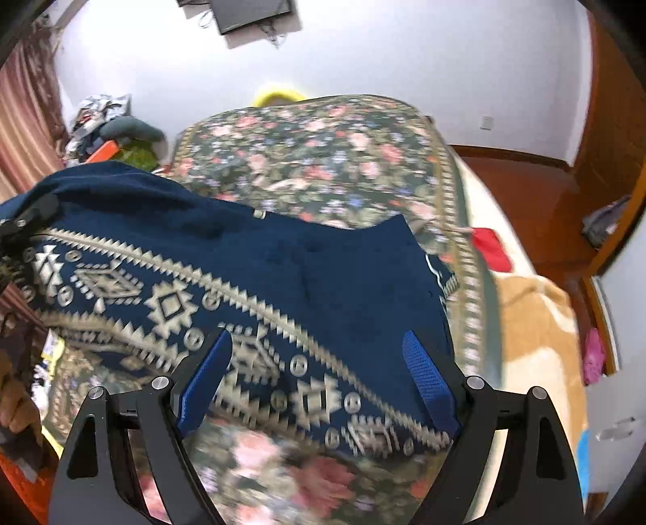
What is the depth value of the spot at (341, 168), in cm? Roughly 44 centimeters
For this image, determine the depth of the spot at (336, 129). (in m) Roughly 0.47 meters
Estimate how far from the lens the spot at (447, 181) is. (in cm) Roughly 42 centimeters
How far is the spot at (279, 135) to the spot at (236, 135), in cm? Roughly 12 centimeters
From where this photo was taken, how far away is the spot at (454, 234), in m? Roughly 0.34 meters
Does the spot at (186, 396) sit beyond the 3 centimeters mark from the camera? Yes
